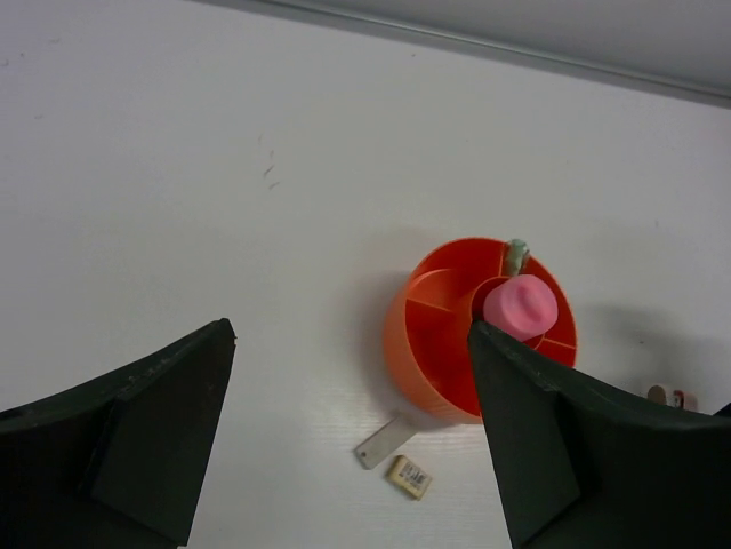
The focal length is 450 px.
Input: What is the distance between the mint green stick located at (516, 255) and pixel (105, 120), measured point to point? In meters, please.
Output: 0.413
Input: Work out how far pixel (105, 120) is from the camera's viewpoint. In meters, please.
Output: 0.439
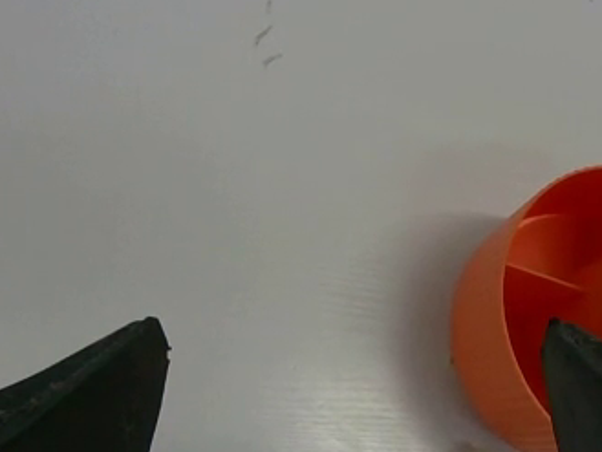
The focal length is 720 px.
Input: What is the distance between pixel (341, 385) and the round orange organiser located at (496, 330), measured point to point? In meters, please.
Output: 0.103
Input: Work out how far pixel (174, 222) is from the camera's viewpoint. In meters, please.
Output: 0.402
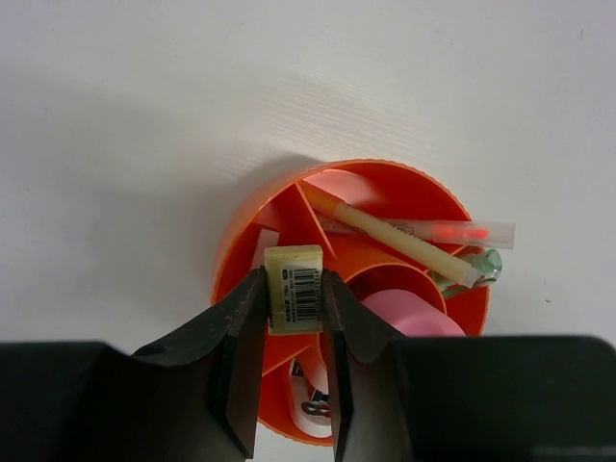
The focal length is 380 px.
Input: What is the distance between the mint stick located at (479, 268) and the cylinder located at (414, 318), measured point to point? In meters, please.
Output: 0.068
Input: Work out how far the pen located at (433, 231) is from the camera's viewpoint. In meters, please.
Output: 0.193
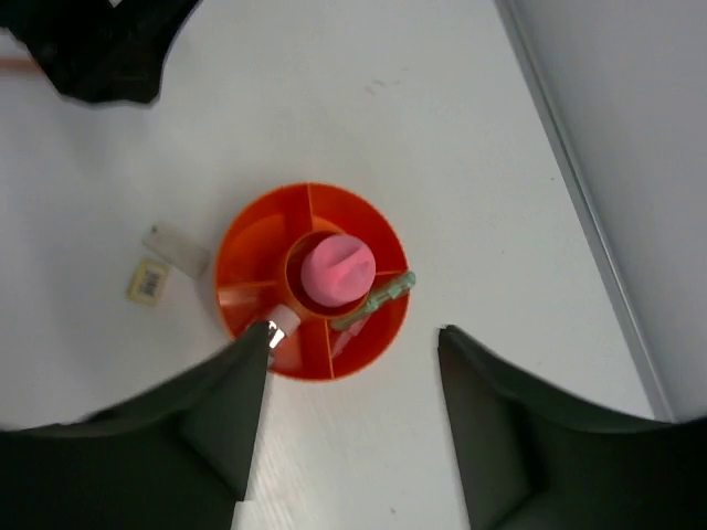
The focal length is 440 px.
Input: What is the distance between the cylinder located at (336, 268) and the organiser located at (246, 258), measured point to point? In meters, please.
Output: 0.137
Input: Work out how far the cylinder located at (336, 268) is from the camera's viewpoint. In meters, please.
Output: 0.266
